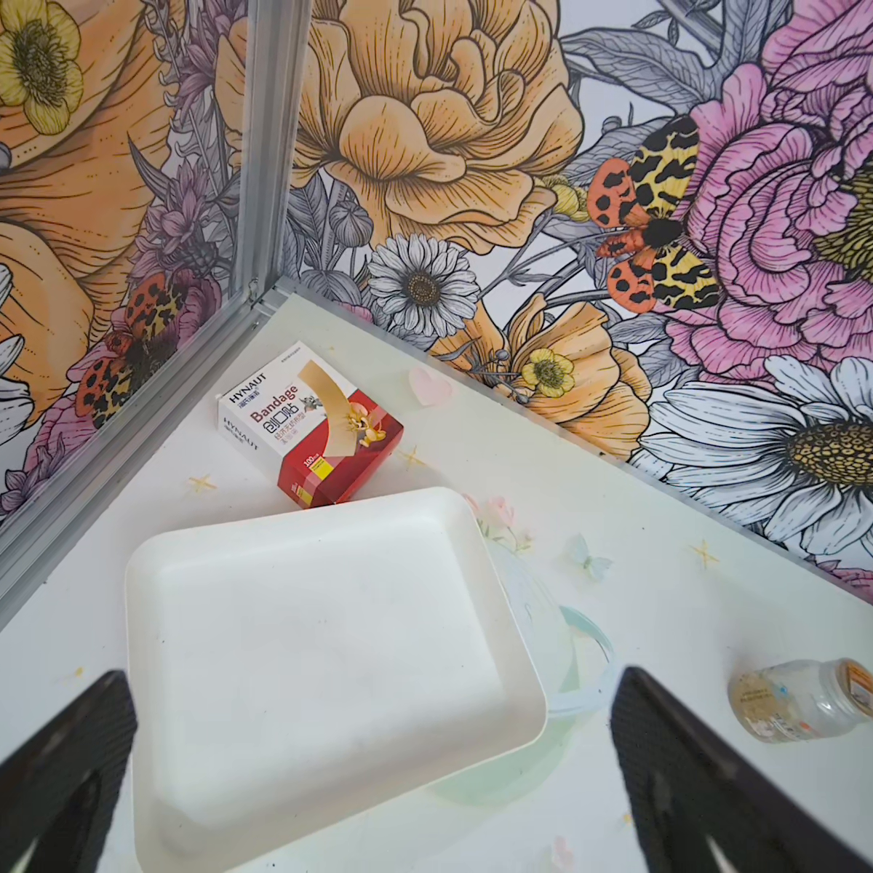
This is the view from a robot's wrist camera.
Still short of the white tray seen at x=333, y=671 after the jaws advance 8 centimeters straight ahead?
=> Yes.
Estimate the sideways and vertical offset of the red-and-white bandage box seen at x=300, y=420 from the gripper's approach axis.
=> 6.9 centimeters left / 10.1 centimeters down.
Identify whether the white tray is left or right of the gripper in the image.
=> Left.
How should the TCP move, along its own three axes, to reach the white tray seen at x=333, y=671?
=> 3.4 centimeters left / 22.5 centimeters down / 18.1 centimeters forward.
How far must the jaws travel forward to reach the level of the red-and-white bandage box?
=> Approximately 31.6 centimeters.
